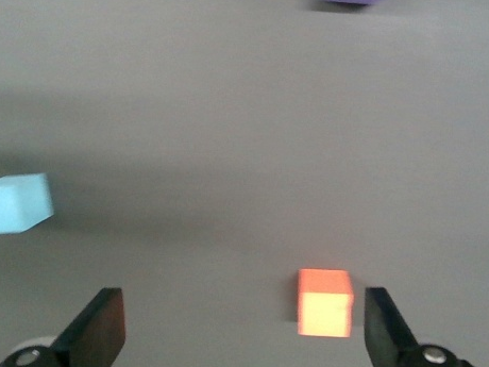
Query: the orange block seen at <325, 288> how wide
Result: 2.6 inches
